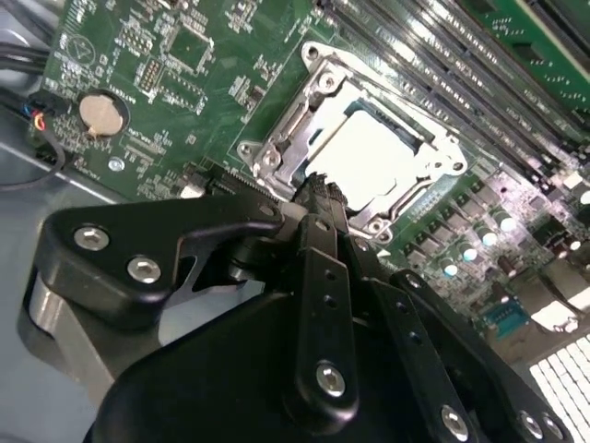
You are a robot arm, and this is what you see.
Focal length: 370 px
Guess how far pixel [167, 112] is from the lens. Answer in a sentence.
From the viewpoint of this photo, pixel [167, 112] is 17.6 centimetres away.
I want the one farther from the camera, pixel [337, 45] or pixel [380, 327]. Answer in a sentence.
Of the pair pixel [337, 45] and pixel [380, 327], the one farther out is pixel [337, 45].
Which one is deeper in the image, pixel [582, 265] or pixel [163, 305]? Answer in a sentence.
Between pixel [582, 265] and pixel [163, 305], the one that lies farther from the camera is pixel [582, 265].
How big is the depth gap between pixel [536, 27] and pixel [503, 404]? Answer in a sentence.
The distance from the camera to pixel [536, 27] minus the distance to pixel [503, 404] comes out to 4.5 centimetres.
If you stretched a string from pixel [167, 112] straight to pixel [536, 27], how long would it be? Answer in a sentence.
The segment joining pixel [167, 112] and pixel [536, 27] has a length of 15.4 centimetres.
